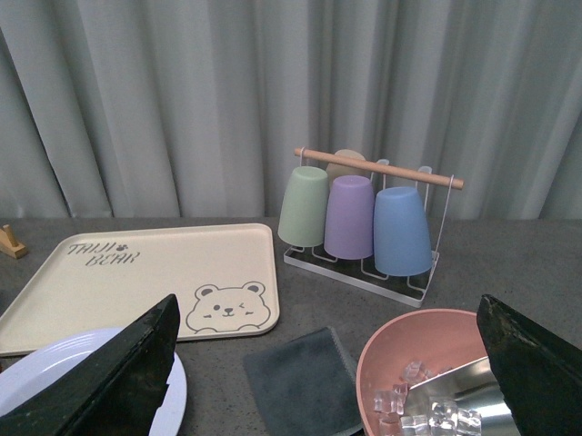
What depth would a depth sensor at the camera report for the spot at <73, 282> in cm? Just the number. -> 57.3
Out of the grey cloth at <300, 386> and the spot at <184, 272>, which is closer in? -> grey cloth at <300, 386>
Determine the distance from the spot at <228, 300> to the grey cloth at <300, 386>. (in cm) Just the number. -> 18.1
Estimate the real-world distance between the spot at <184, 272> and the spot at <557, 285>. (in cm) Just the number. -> 58.9
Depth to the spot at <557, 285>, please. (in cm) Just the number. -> 55.6
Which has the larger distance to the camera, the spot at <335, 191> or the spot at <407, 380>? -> spot at <335, 191>
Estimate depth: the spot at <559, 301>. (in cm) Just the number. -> 52.7
